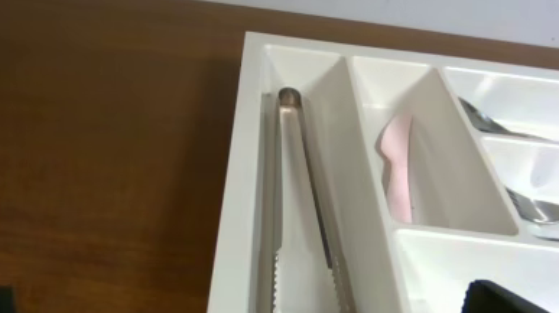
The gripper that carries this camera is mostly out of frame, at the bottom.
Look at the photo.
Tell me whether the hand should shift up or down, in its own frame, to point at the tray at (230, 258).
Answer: down
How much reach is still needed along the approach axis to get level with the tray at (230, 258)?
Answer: 4.3 in
